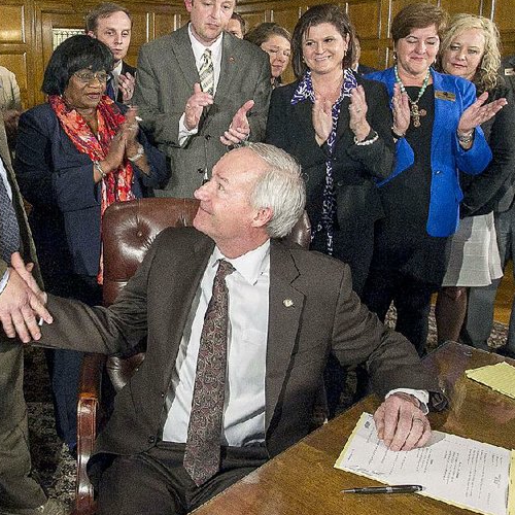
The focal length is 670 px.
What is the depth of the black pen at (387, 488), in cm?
113.8
